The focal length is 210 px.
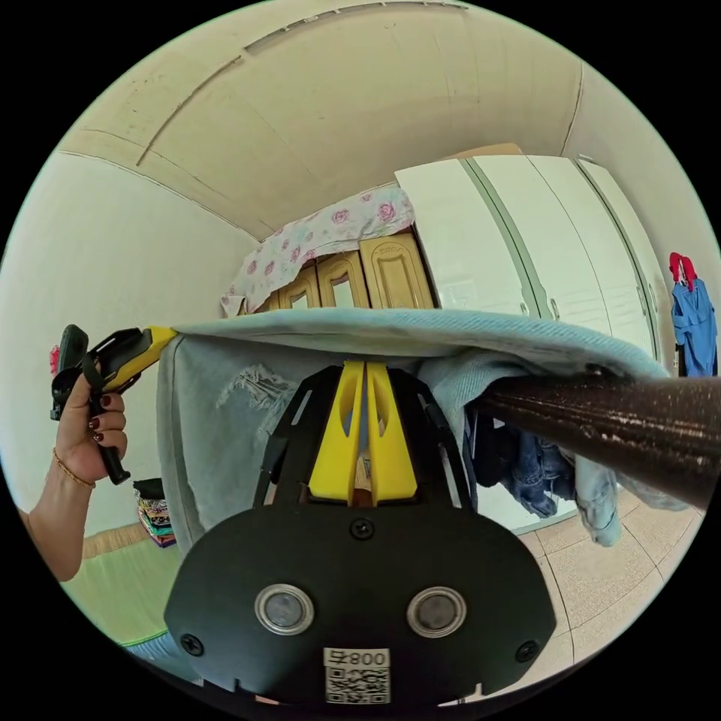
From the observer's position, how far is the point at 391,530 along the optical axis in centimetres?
4.3

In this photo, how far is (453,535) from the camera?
0.136ft

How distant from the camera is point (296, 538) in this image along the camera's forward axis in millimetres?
41

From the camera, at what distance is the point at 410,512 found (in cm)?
4.7

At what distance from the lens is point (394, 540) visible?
1.63 inches

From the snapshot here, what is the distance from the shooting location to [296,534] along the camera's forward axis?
42 millimetres

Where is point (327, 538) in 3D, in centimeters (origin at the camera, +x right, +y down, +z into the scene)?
(-0.9, 4.2, 4.2)

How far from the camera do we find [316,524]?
0.04 metres

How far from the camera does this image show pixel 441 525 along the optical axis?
44 millimetres

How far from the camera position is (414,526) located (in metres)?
0.04

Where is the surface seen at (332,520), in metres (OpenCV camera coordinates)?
(-0.008, 0.040, 0.046)
